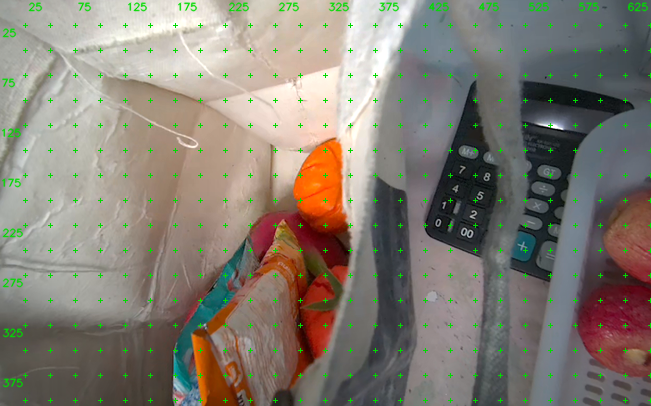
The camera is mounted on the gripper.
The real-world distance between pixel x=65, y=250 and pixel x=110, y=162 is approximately 46mm.
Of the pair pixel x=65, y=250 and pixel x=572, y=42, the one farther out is pixel x=572, y=42.
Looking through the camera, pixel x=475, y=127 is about 345mm away.
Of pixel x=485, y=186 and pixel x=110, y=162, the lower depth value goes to pixel x=110, y=162.
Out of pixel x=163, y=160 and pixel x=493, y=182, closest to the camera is pixel x=163, y=160.
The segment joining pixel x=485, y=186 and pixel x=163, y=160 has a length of 277mm.
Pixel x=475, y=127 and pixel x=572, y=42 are 122mm apart.
